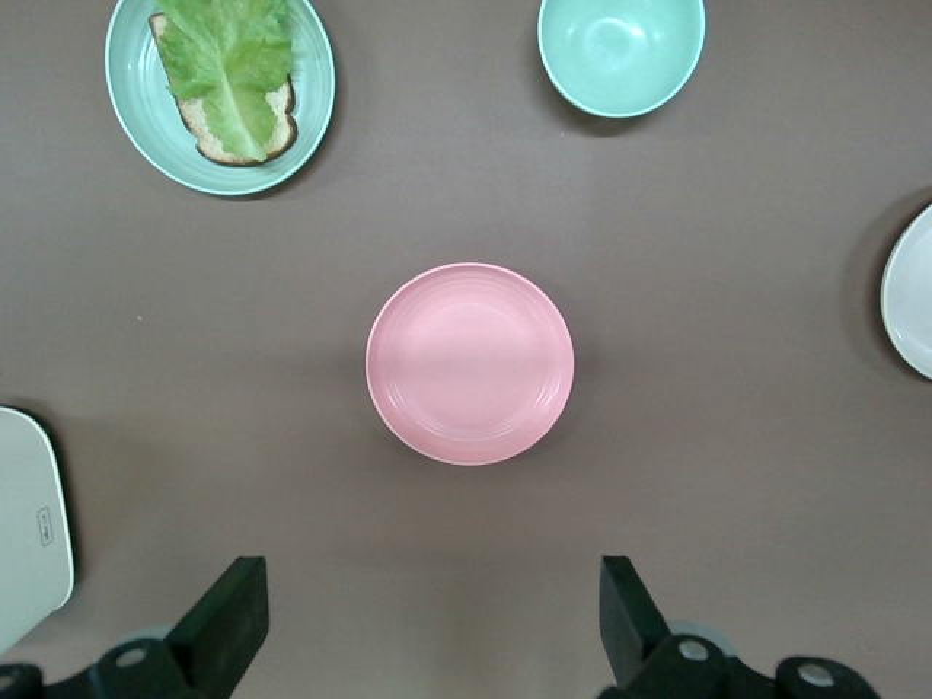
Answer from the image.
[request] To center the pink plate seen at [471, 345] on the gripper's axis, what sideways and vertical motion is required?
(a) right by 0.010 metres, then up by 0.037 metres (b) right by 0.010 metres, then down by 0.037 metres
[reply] a
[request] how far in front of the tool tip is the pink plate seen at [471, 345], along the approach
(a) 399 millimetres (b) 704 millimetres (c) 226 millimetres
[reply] a
